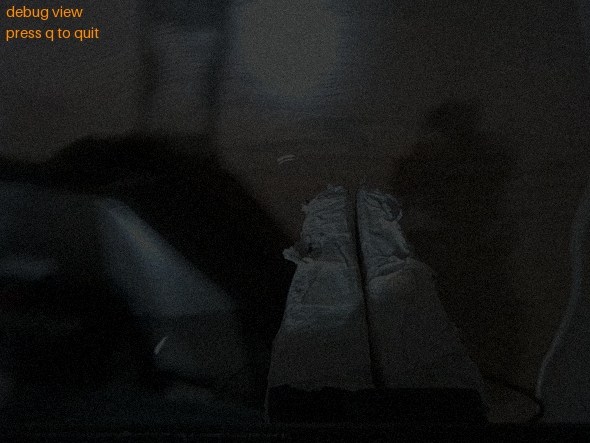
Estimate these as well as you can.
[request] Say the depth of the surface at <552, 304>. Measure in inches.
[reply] 25
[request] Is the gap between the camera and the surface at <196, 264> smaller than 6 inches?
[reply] No
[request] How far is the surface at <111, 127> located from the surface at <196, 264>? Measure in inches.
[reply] 13
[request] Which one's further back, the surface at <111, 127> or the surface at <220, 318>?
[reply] surface at <111, 127>
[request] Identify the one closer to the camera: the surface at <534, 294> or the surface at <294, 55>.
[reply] surface at <294, 55>
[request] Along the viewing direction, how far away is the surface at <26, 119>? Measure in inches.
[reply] 25
